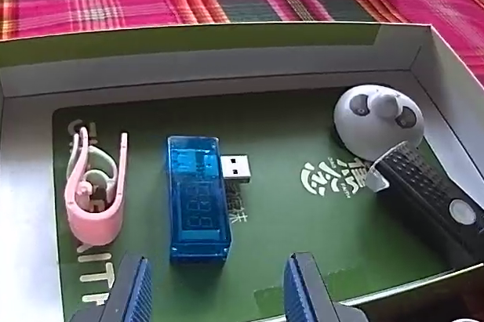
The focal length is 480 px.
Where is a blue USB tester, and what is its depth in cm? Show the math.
Location: (196, 199)
Edges: (167, 201), (226, 199)
Span in pixels = sqrt((226 - 167)^2 + (201 - 199)^2) = 59 px
Real span: about 2.2 cm
Depth = focal length * real span / span in pixels = 480 * 2.2 / 59 = 17.9 cm
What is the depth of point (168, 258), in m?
0.179
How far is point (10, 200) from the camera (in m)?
0.186
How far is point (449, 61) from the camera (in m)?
0.247
